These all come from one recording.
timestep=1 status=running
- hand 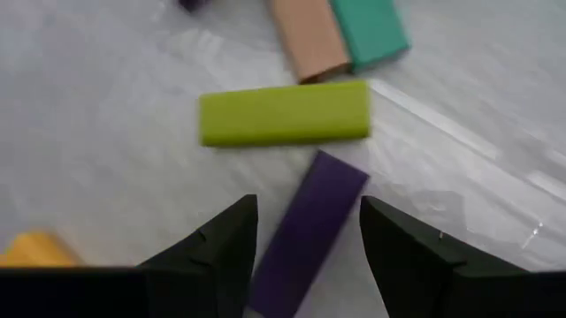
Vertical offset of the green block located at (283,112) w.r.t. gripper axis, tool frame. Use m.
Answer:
In the wrist view, the vertical jog that puts the tool tip in line with the green block located at (283,112) is 0.031 m up.
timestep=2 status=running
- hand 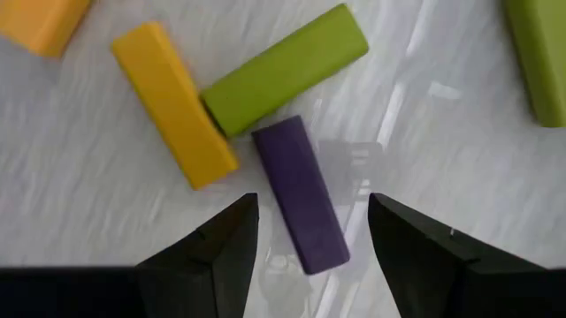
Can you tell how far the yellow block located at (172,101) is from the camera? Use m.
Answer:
Looking through the camera, the yellow block located at (172,101) is about 0.129 m away.
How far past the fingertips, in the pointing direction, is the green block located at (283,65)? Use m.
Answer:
Looking down the gripper's axis, the fingertips are behind the green block located at (283,65) by 0.039 m.
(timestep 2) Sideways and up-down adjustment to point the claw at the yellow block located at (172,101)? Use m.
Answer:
Aiming the tool tip at the yellow block located at (172,101) without moving forward requires 0.059 m to the left and 0.035 m up.
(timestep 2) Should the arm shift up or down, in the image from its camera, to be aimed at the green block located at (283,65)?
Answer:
In the wrist camera frame, the gripper points at the green block located at (283,65) by going up.
